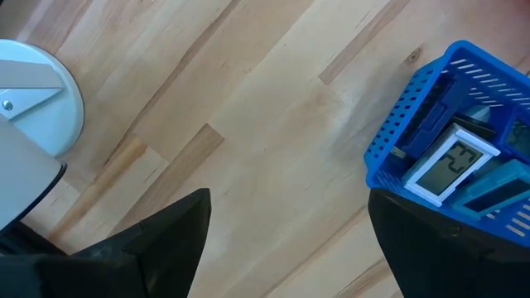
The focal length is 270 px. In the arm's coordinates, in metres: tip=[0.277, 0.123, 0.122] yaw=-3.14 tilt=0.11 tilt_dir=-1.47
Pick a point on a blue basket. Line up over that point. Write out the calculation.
Blue basket: pixel (499, 85)
Spot straight below the gripper: (280, 136)
Error right in the image: about 0.156 m
Error up in the image: about 0.045 m
Image right, in the arm's axes = (cos(yaw), sin(yaw)) = (cos(-3.14), sin(-3.14)) = (-1.000, -0.002)
Image up, in the arm's axes = (-sin(yaw), cos(yaw)) = (0.002, -1.000)
Move = error right * image right + error up * image up = 0.156 * (-1.000, -0.002) + 0.045 * (0.002, -1.000) = (-0.156, -0.045) m
New position = tip + move = (0.277, 0.123) + (-0.156, -0.045) = (0.121, 0.078) m
Distance to move = sqrt((-0.156)^2 + (-0.045)^2) = 0.162 m
Already lined up (within 0.02 m)? 0.162 >= 0.02, so no
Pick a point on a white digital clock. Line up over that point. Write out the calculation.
White digital clock: pixel (459, 152)
Spot straight below the gripper: (280, 136)
Error right in the image: about 0.136 m
Error up in the image: about -0.005 m
Image right, in the arm's axes = (cos(yaw), sin(yaw)) = (cos(-3.14), sin(-3.14)) = (-1.000, -0.002)
Image up, in the arm's axes = (-sin(yaw), cos(yaw)) = (0.002, -1.000)
Move = error right * image right + error up * image up = 0.136 * (-1.000, -0.002) + (-0.005) * (0.002, -1.000) = (-0.136, 0.005) m
New position = tip + move = (0.277, 0.123) + (-0.136, 0.005) = (0.141, 0.128) m
Distance to move = sqrt((-0.136)^2 + 0.005^2) = 0.136 m
Already lined up (within 0.02 m)? 0.136 >= 0.02, so no
